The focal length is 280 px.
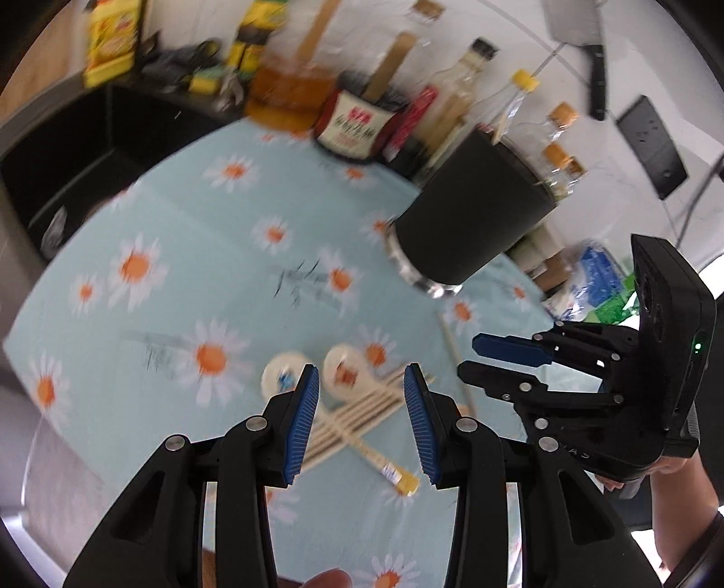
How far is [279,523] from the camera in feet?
0.464

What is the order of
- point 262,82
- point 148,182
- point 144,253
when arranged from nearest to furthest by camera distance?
point 144,253 < point 148,182 < point 262,82

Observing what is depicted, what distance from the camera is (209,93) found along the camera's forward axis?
1.019ft

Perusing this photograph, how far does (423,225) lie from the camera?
0.262m

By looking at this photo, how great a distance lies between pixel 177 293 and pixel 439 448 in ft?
0.677

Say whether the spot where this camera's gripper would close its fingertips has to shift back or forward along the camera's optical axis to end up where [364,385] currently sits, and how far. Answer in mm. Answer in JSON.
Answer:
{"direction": "forward", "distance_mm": 88}

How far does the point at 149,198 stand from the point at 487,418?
41.3cm

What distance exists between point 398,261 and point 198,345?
8.30 inches

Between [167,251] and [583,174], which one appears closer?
[167,251]

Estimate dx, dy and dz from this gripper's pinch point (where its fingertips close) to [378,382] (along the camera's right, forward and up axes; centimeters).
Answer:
(1.3, 9.4, -3.2)

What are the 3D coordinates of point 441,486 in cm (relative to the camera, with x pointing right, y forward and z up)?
(2.2, 6.4, -5.2)

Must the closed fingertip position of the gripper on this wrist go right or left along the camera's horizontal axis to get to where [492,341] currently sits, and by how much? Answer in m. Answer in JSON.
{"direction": "right", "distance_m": 0.092}

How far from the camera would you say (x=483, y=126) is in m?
0.211

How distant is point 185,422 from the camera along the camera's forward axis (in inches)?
5.81

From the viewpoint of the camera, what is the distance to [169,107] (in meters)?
0.288

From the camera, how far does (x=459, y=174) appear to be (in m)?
0.214

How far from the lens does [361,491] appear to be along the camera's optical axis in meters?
0.176

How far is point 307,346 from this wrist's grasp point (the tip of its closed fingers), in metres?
0.094

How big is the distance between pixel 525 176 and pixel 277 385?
0.802ft

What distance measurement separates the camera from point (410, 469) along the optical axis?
0.657 feet

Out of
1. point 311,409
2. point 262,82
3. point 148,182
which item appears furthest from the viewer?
point 262,82

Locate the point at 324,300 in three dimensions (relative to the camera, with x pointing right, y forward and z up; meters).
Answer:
(-0.034, 0.240, 0.002)

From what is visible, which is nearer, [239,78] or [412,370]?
[412,370]

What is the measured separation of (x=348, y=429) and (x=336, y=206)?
0.754ft

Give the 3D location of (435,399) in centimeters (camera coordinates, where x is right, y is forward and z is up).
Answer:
(2.6, 9.3, -3.5)

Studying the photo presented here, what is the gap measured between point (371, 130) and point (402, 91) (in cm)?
7.4

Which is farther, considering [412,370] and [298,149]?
[298,149]
